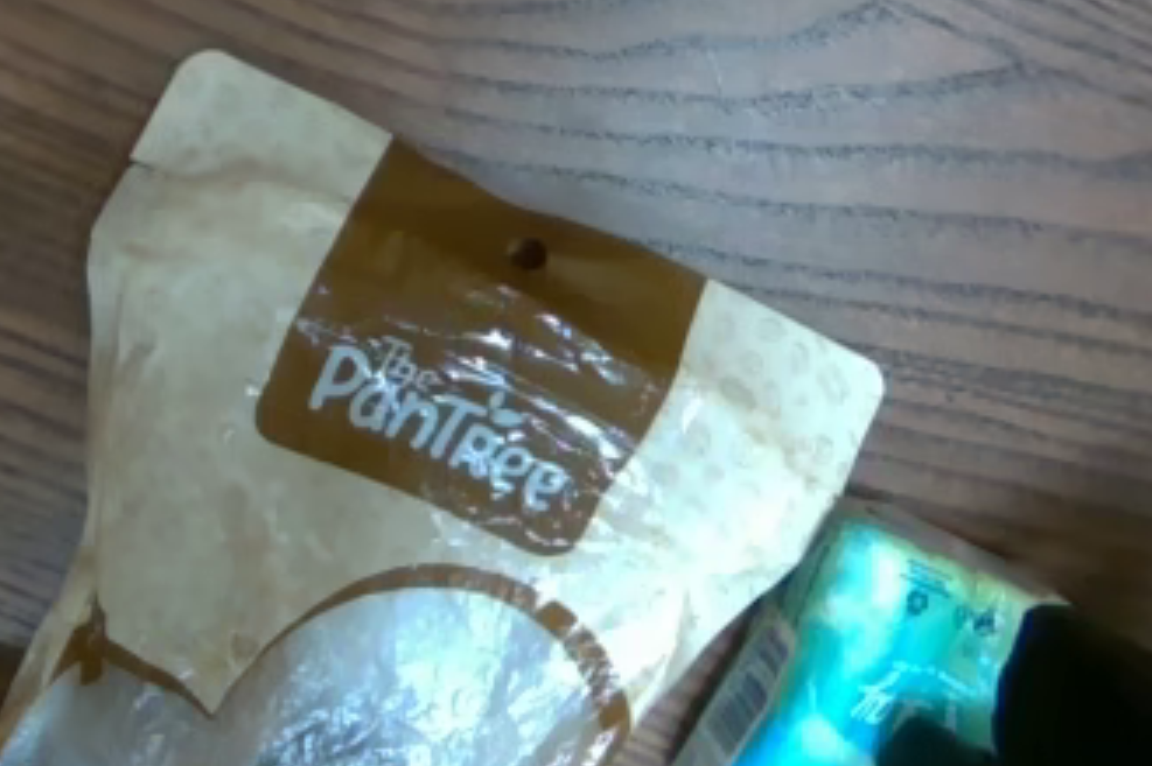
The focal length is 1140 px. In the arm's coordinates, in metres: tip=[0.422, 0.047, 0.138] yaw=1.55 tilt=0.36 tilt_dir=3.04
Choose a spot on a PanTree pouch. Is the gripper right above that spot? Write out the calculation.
PanTree pouch: pixel (470, 445)
Spot straight below the gripper: (427, 372)
Error right in the image ≈ 0.008 m
Error up in the image ≈ -0.015 m
Image right, in the arm's axes = (cos(yaw), sin(yaw)) = (cos(1.55), sin(1.55)) = (0.021, 1.000)
Image up, in the arm's axes = (-sin(yaw), cos(yaw)) = (-1.000, 0.021)
Move = error right × image right + error up × image up = 0.008 × (0.021, 1.000) + (-0.015) × (-1.000, 0.021) = (0.015, 0.008) m
Goal = tip + move = (0.422, 0.047) + (0.015, 0.008) = (0.437, 0.055) m
Distance to move = √(0.015² + 0.008²) = 0.017 m
Lined up (within 0.02 m)? 0.017 < 0.02, so yes
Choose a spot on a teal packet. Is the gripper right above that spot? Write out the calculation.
Teal packet: pixel (884, 631)
Spot straight below the gripper: (427, 372)
Error right in the image ≈ 0.088 m
Error up in the image ≈ -0.050 m
Image right, in the arm's axes = (cos(yaw), sin(yaw)) = (cos(1.55), sin(1.55)) = (0.021, 1.000)
Image up, in the arm's axes = (-sin(yaw), cos(yaw)) = (-1.000, 0.021)
Move = error right × image right + error up × image up = 0.088 × (0.021, 1.000) + (-0.050) × (-1.000, 0.021) = (0.052, 0.087) m
Goal = tip + move = (0.422, 0.047) + (0.052, 0.087) = (0.474, 0.134) m
Distance to move = √(0.052² + 0.087²) = 0.101 m
Lined up (within 0.02 m)? 0.101 ≥ 0.02, so no
